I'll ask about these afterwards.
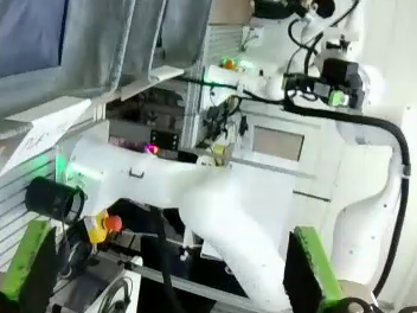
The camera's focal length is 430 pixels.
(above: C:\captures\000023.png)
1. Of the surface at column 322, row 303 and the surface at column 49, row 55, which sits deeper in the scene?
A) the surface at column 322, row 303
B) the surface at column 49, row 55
B)
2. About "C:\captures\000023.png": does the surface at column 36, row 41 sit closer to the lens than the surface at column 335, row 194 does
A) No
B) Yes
B)
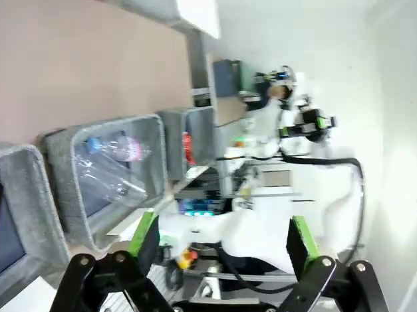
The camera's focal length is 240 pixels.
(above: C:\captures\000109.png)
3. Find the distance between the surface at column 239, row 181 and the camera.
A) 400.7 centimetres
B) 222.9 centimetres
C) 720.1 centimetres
B)
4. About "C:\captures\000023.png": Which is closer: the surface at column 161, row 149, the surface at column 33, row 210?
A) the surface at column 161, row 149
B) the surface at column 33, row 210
B)
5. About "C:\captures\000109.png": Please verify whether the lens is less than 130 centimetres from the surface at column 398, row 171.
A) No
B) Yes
A)
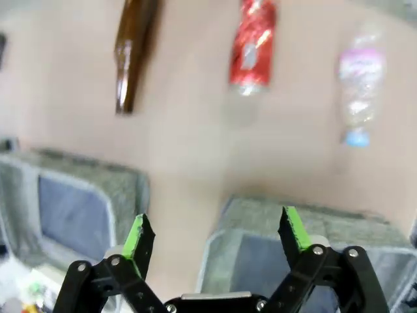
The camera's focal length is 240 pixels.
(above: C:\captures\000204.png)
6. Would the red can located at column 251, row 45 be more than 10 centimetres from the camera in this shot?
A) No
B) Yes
B)
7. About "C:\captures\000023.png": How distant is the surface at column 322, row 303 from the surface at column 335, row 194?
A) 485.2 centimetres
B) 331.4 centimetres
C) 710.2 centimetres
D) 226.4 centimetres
B)
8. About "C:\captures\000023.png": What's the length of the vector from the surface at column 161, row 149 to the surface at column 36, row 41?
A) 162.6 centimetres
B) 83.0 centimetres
A)
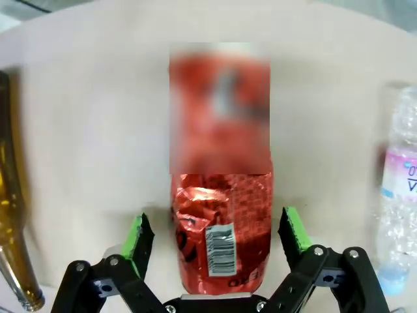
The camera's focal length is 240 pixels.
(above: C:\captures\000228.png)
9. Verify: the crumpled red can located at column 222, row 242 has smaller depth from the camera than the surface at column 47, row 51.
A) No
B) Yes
B)
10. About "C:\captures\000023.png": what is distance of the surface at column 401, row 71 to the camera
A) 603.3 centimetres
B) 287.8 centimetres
B)
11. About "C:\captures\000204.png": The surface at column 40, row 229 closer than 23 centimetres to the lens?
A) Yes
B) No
B)
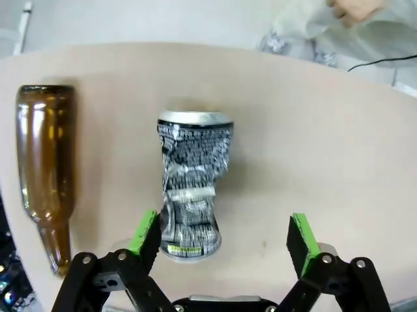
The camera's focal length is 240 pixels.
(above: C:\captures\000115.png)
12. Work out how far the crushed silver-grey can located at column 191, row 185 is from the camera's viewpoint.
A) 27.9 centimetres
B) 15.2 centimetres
B)
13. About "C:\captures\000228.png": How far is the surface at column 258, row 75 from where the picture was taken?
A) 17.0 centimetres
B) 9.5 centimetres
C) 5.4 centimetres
B)
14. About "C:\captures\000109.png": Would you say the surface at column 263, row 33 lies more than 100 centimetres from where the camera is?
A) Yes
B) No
A)
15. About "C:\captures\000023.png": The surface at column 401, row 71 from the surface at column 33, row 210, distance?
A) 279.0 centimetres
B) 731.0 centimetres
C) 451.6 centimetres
A)
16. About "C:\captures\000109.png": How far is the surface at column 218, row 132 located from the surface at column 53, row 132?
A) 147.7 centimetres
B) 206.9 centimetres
A)
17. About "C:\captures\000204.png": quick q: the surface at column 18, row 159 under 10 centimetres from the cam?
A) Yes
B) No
B)
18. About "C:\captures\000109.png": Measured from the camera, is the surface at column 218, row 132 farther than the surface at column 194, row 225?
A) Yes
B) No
A)
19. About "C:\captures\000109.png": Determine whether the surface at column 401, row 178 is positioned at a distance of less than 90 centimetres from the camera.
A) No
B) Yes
A)
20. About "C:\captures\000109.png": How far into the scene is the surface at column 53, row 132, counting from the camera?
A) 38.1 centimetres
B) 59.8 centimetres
A)
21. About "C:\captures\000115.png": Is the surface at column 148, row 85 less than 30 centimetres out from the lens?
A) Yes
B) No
A)
